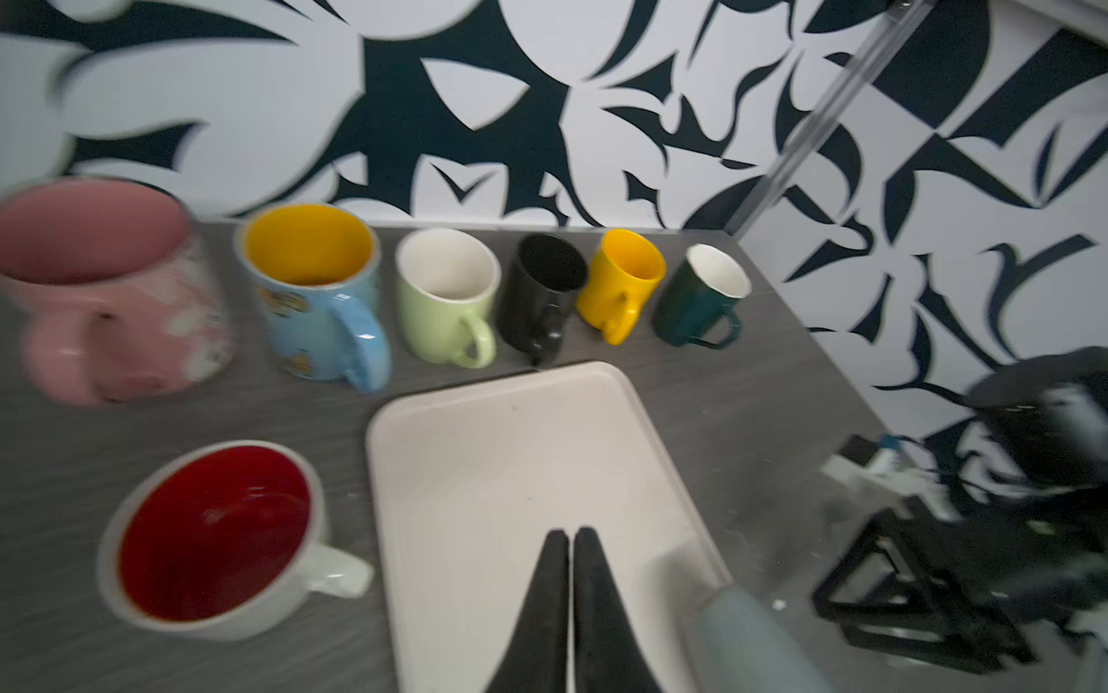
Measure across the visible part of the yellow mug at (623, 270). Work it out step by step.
True size ≈ 11.9 cm
Endpoints: (592, 325), (644, 237)
Apparent size = √((644 - 592)² + (325 - 237)²) = 102 px
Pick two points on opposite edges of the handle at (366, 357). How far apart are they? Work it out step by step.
True size ≈ 6.9 cm
Endpoints: (354, 297), (373, 391)
Apparent size = √((373 - 354)² + (391 - 297)²) = 96 px
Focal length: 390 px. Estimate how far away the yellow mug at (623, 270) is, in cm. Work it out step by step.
Depth = focal length × true size / apparent size = 390 × 11.9 / 102 = 45.5 cm
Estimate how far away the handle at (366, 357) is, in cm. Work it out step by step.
Depth = focal length × true size / apparent size = 390 × 6.9 / 96 = 28.0 cm
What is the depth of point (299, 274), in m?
0.318
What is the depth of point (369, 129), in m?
0.422
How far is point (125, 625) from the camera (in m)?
0.221
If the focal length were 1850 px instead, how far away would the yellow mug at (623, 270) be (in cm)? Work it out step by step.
Depth = focal length × true size / apparent size = 1850 × 11.9 / 102 = 215.8 cm
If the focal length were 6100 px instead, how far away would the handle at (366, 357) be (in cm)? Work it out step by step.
Depth = focal length × true size / apparent size = 6100 × 6.9 / 96 = 438.4 cm
